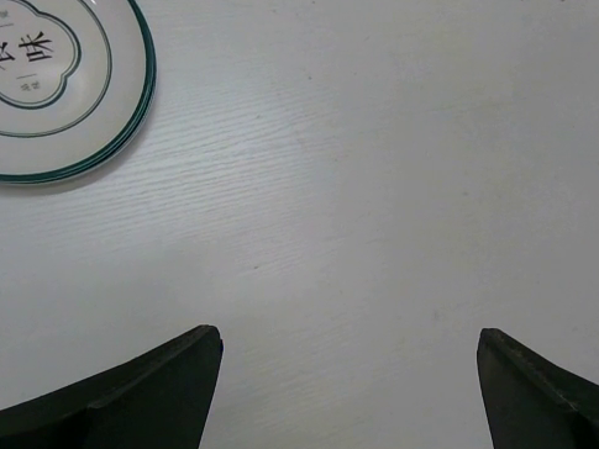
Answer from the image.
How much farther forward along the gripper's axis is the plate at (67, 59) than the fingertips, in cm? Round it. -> 26 cm.
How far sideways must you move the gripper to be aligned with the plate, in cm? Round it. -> 21 cm left.
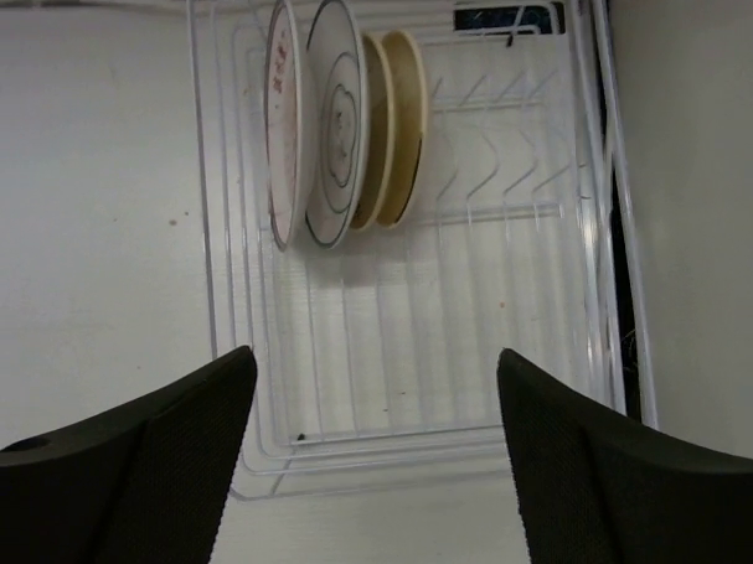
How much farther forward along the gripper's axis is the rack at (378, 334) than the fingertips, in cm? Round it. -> 18 cm.
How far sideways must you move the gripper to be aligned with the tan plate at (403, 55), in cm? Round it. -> 1 cm right.
